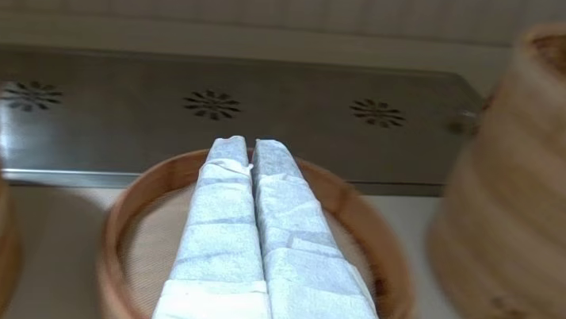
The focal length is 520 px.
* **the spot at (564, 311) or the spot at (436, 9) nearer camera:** spot at (564, 311)
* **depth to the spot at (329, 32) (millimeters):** 932
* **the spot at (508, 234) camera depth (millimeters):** 455
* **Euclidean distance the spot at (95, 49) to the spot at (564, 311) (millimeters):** 675
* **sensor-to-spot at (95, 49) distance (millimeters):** 772
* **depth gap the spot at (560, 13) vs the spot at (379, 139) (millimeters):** 254
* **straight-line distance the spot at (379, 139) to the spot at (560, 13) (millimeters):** 497
